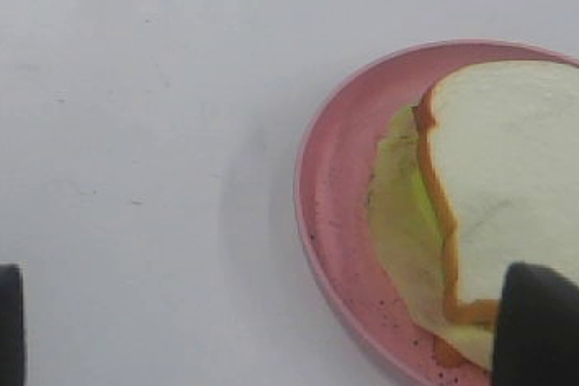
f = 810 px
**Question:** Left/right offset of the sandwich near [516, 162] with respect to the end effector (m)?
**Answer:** Right 0.120m.

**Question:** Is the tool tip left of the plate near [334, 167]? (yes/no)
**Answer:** Yes.

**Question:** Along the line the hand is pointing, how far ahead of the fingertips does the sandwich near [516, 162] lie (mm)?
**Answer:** 234mm.

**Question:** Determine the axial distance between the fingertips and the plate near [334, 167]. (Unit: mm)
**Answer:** 281mm.

